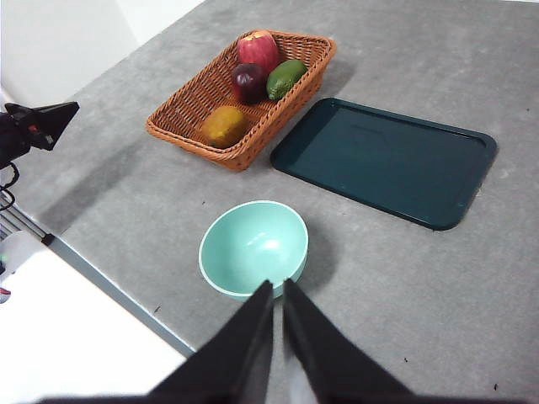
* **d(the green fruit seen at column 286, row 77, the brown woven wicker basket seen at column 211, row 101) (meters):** 0.14
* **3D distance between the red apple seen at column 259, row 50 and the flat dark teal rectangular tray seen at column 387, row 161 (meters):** 0.29
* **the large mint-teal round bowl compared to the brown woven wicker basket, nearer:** large mint-teal round bowl
